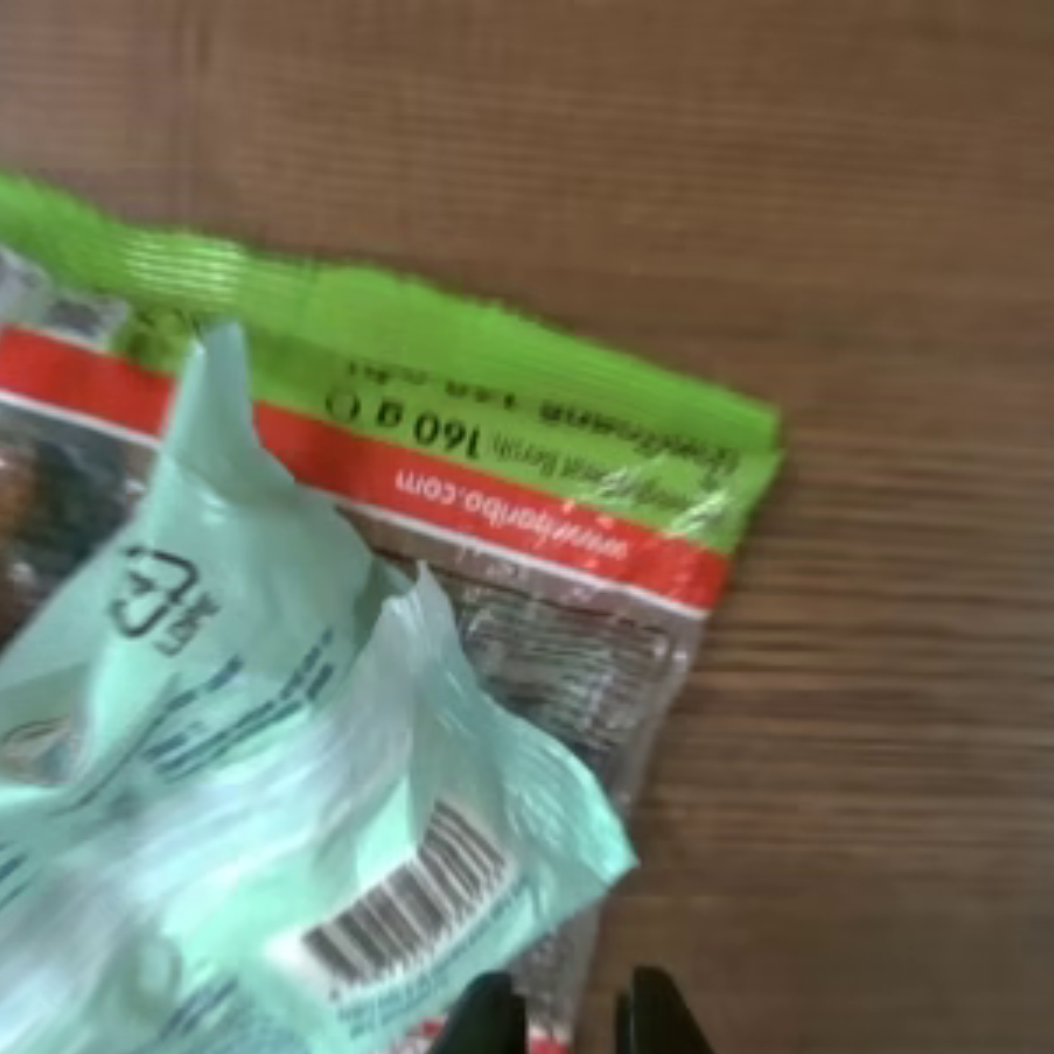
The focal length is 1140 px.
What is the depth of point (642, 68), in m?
0.17
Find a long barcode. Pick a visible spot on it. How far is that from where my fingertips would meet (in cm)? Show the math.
Where the fingertips would meet: at (565, 1035), depth ≈ 9.5 cm
Long barcode: at (421, 905), depth ≈ 14.5 cm
Forward = object depth - fingertip depth = 14.5 - 9.5 = 5.0 cm
Right of the fingertips ≈ -1.9 cm
Down from the fingertips ≈ 0.1 cm
Total distance = sqrt(forward^2 + right^2 + down^2) = sqrt(5.0^2 + (-1.9)^2 + 0.1^2) = 5.3 cm
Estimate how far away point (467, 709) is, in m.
0.15
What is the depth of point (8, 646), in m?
0.15
